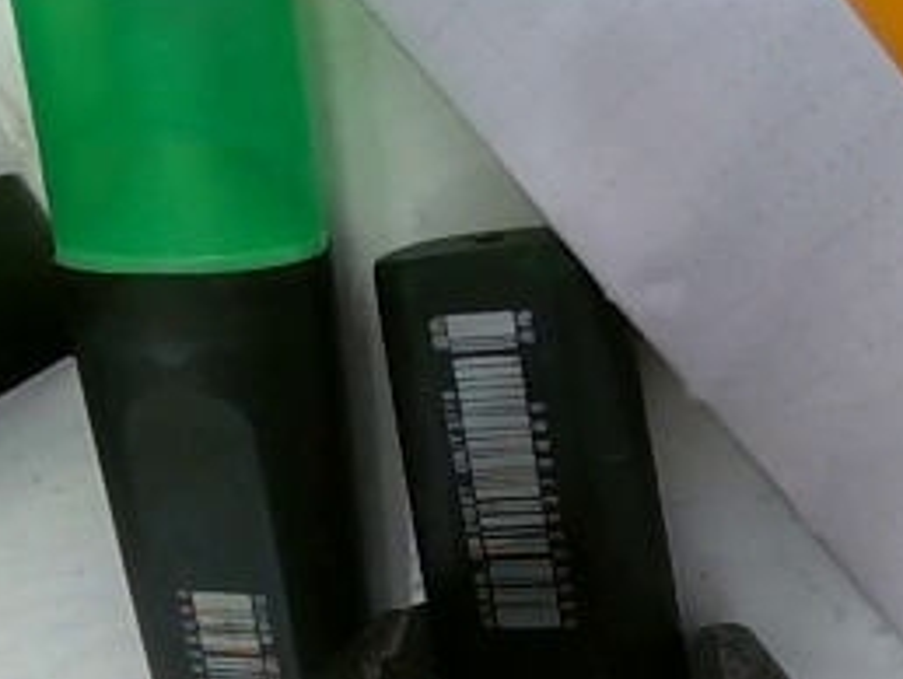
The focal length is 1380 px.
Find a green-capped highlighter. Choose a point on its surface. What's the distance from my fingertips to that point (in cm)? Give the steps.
Where the fingertips would meet: pixel (568, 651), depth ≈ 14.9 cm
Green-capped highlighter: pixel (148, 1), depth ≈ 11.8 cm
Forward = object depth - fingertip depth = 11.8 - 14.9 = -3.1 cm
Right of the fingertips ≈ -3.5 cm
Down from the fingertips ≈ -6.0 cm
Distance = √(forward² + right² + down²) = √((-3.1)² + (-3.5)² + (-6.0)²) = 7.6 cm
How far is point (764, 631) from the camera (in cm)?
15.0
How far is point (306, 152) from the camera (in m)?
0.130
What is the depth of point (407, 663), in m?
0.137
